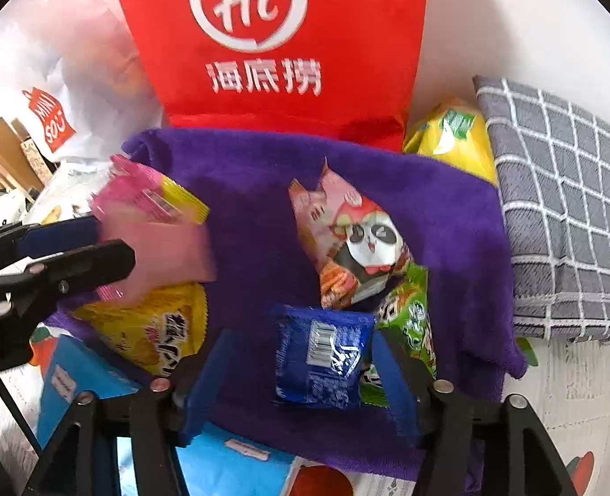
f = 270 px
### Give me the depth of point <321, 142>. (in cm) Leave out the unit.
20.5

### Does point <92, 344> lie beyond 30 centimeters of the camera? Reply YES or NO.
NO

### Need the farther of point <482, 291> and point <442, 130> from the camera.
point <442, 130>

### Is it more than 24 centimeters from the camera to point <258, 418>? Reply YES or NO.
NO

### Depth of point <440, 386> from the viewer? (in cm) Leave out the unit.
6.8

### What depth does the camera see point <483, 160> at? (in cm) Leave out the unit.
18.1

### Find the distance between point <442, 130> and point <92, 344>. (in cm) Leave out the unit.
30.2

